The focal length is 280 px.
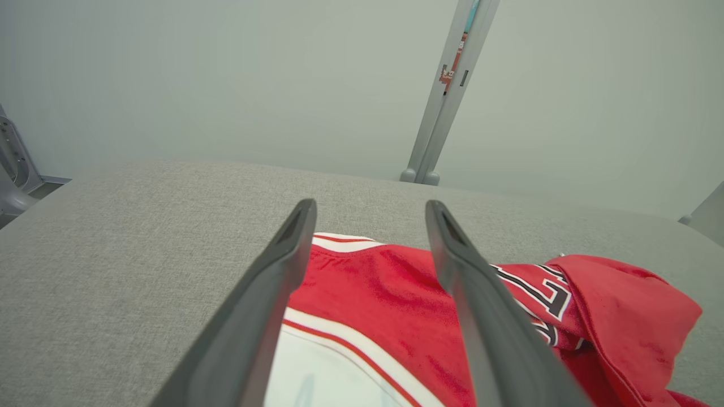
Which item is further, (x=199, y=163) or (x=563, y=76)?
(x=563, y=76)

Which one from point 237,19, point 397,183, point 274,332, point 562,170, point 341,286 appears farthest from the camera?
point 562,170

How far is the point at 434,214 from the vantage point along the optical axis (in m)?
0.096

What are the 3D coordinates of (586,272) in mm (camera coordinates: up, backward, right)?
(-60, -209, 174)

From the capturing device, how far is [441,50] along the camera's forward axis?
1.860ft

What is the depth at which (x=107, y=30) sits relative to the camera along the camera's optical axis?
1.663 feet

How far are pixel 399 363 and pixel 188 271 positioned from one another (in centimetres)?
17.8

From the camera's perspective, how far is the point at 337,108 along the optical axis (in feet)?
2.046

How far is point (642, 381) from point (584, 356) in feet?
0.114

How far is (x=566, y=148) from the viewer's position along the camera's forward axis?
715 mm

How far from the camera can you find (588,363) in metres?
0.194

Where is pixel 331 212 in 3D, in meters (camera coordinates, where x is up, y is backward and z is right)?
(-0.020, -0.313, -0.034)

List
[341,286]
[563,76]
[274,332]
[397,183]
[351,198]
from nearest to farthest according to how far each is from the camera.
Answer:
[274,332] < [341,286] < [351,198] < [397,183] < [563,76]

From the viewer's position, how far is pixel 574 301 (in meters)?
0.194

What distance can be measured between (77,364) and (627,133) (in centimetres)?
105.9

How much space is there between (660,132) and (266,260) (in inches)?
41.44

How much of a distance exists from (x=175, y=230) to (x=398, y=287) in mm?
210

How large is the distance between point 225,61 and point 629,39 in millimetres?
861

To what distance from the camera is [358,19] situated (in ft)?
1.729

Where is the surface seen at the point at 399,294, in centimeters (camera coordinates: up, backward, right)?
(-7.5, -20.9, 2.9)

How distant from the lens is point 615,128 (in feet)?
2.251

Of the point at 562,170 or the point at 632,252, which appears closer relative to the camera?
the point at 632,252

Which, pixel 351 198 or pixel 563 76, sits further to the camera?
pixel 563 76
